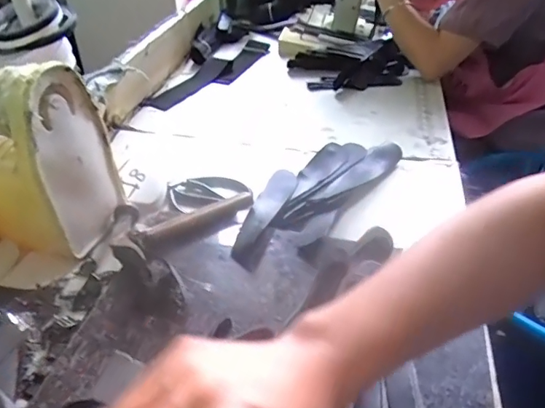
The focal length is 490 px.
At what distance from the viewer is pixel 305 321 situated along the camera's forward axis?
0.937ft

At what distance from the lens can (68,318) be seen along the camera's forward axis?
18.67 inches

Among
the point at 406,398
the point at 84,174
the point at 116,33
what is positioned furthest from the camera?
the point at 116,33

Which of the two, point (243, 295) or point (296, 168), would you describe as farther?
point (296, 168)

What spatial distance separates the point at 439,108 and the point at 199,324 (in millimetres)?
578

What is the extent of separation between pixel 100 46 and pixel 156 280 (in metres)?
1.633

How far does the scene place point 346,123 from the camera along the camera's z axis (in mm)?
799

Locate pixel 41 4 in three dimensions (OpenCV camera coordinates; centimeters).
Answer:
(-28.7, -24.9, 61.3)

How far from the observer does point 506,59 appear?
36.77 inches

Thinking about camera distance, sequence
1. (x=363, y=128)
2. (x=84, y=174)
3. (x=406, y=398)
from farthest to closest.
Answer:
(x=363, y=128), (x=84, y=174), (x=406, y=398)

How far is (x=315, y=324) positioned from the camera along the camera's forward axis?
281 millimetres

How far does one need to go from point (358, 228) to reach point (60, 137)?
346 millimetres

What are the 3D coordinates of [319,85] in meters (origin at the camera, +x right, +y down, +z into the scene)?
(0.088, -0.221, 0.900)

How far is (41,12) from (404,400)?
1.998ft

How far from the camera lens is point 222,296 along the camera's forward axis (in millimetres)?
472

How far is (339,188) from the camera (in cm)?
61.1

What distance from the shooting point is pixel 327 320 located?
281 millimetres

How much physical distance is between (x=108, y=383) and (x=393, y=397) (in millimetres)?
213

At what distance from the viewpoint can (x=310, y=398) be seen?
244 mm

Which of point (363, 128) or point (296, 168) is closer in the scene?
point (296, 168)

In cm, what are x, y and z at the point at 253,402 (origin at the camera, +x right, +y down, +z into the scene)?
(-0.9, 8.9, 21.9)

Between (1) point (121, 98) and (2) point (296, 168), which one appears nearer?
(2) point (296, 168)

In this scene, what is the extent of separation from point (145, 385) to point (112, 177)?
0.375 m
